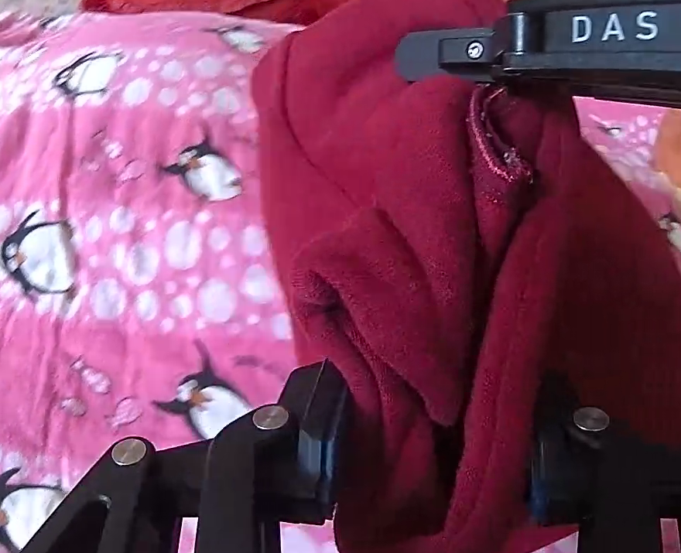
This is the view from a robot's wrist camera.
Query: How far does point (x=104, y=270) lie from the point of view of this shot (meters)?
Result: 0.25 m or so.
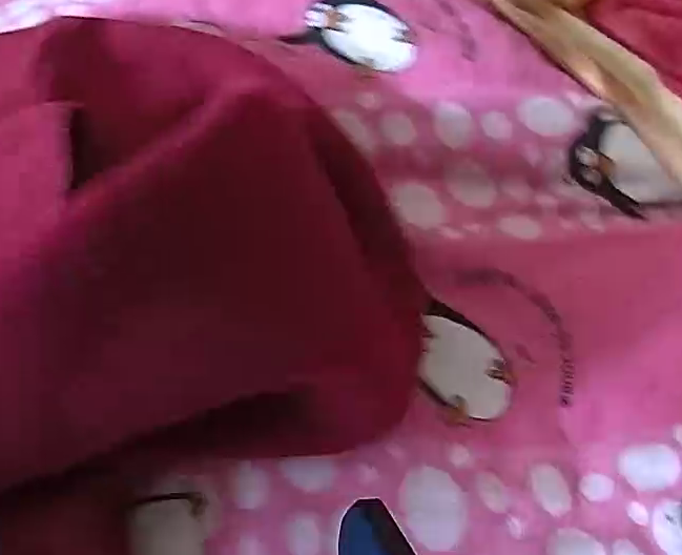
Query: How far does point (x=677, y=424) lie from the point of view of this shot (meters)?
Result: 0.18 m or so.
